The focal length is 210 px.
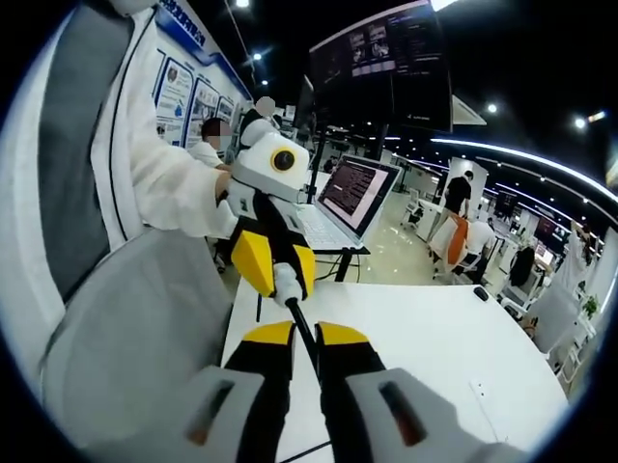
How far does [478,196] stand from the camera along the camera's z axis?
4256 mm

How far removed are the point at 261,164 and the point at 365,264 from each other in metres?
2.441

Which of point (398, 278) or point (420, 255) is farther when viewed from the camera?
point (420, 255)

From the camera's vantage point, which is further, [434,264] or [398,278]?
[434,264]

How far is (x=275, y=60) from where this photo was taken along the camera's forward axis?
2524mm

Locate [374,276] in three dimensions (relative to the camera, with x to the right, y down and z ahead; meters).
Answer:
(0.748, 0.515, 2.224)

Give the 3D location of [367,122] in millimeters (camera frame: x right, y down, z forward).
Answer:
(173, -328, 527)

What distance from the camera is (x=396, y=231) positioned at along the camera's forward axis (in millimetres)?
3974

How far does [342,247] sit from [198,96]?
104.43 inches

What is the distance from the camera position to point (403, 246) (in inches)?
130.09

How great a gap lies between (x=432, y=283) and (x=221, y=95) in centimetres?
413.5

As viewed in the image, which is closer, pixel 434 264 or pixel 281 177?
pixel 281 177

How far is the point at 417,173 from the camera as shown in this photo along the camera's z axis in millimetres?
4922

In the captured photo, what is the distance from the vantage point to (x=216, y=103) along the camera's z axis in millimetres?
2422

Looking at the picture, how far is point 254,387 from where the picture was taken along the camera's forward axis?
0.156 ft

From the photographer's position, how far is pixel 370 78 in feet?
1.399

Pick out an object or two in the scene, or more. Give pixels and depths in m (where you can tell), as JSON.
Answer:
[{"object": "gland", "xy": [285, 284], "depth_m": 0.133}, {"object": "cable", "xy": [302, 328]}]

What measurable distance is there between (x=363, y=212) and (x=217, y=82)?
3.095 metres
